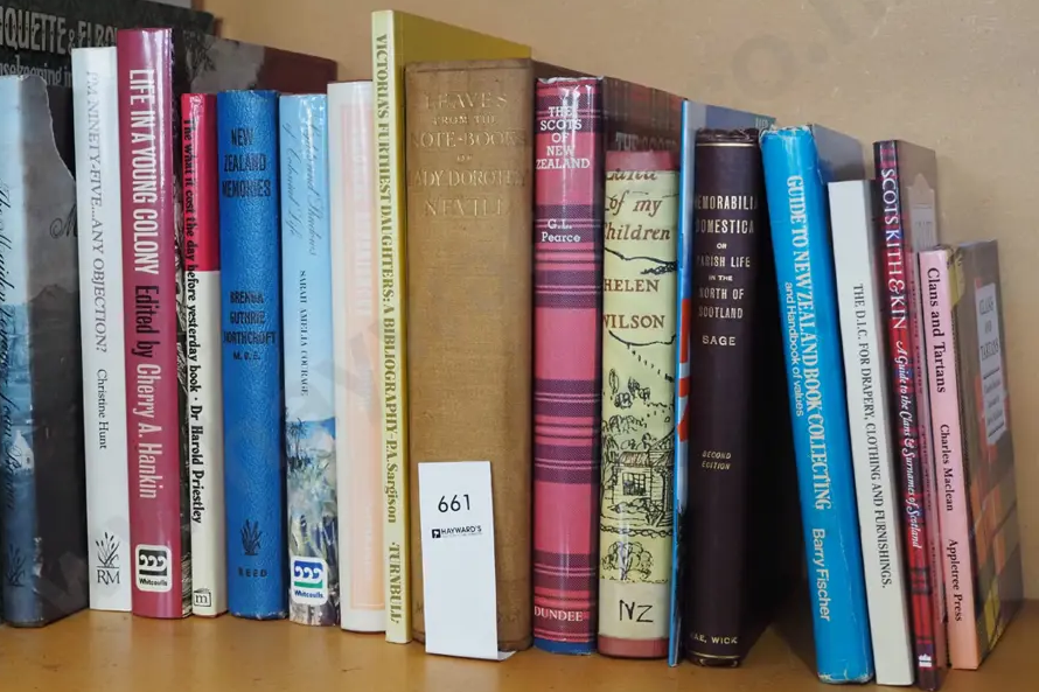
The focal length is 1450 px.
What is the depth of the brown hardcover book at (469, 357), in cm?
62.9
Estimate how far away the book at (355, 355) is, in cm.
65.4
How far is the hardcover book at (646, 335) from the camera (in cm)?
60.9
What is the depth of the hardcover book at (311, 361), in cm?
66.4
